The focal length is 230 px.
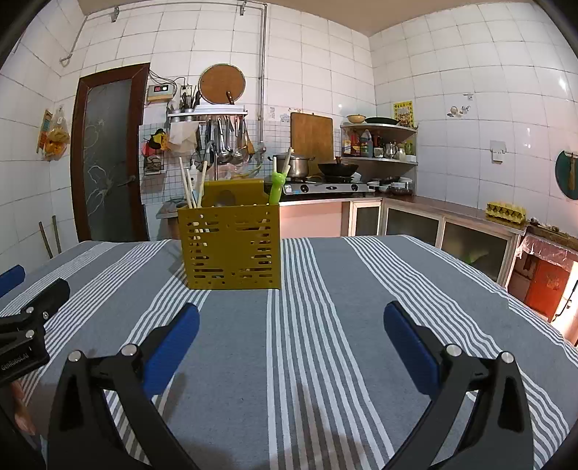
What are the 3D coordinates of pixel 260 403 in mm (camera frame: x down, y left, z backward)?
(141, 24, -148)

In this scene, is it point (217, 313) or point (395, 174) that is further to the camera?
point (395, 174)

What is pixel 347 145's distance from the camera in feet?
6.576

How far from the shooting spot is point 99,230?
4.274ft

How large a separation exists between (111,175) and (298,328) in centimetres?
176.9

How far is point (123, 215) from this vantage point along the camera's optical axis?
4.514 ft

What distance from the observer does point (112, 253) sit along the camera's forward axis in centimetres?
44.3

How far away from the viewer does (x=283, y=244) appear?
0.527 metres

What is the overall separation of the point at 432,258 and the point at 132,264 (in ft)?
2.088

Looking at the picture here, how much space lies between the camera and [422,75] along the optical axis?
147.7 cm

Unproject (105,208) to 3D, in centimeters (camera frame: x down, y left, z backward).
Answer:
(-20.5, 140.8, -129.2)

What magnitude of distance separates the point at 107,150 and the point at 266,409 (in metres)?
1.869

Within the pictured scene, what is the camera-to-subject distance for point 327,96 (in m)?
1.842

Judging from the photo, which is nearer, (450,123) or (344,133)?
(450,123)

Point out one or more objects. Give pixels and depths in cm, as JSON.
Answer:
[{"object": "green utensil", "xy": [276, 187], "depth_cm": 31.0}]

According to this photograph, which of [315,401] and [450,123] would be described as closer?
[315,401]

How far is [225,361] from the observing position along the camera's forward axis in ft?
0.636

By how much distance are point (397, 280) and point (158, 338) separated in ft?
1.175
